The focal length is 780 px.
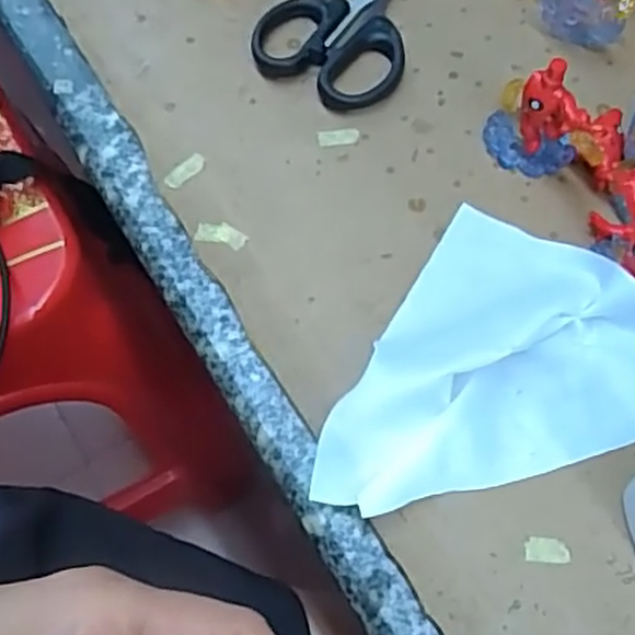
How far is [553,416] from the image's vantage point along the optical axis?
0.881 feet

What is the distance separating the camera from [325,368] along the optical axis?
11.05 inches

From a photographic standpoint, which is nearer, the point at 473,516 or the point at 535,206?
the point at 473,516

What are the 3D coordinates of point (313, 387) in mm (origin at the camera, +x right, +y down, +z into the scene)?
(-1, 25, 280)

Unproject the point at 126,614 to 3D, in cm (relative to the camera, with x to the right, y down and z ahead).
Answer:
(-4.8, 7.5, 20.0)

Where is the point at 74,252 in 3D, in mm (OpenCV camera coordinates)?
(-187, -50, 630)

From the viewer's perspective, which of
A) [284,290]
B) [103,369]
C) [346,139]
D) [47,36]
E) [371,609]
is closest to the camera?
[371,609]

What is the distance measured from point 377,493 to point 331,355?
0.183ft

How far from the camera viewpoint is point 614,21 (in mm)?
331

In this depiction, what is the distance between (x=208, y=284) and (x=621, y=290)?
15.7 cm

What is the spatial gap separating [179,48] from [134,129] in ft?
0.146

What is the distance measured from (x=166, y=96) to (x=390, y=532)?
0.208m

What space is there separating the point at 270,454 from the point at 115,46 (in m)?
0.200

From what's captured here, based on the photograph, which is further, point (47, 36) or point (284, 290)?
point (47, 36)

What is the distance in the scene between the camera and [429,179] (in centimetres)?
32.1

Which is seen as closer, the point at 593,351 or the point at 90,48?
the point at 593,351

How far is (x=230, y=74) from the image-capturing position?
348 mm

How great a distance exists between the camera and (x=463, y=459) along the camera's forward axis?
261 millimetres

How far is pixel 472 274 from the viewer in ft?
0.976

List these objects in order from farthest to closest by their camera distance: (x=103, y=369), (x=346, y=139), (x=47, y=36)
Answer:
(x=103, y=369) > (x=47, y=36) > (x=346, y=139)

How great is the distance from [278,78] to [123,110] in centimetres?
6.8

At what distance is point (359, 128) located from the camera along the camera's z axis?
33.2cm

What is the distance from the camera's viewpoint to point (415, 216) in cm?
31.2
